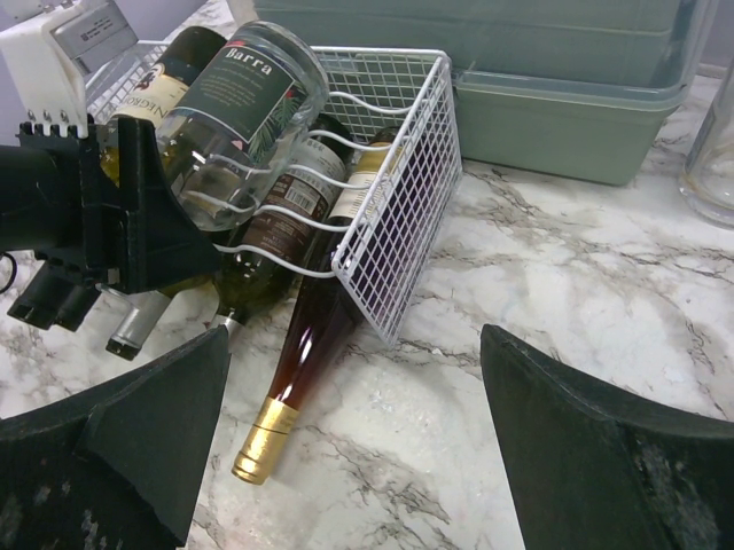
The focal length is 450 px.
To get the gold cap at (x=256, y=461) over to the wine rack at (x=383, y=86), would it have to go right or left in the image?
right
Compared to the wine rack at (x=383, y=86), is the gold cap at (x=256, y=461) down or up on screen?
down
is the gold cap at (x=256, y=461) less than 0.07 m across
Yes
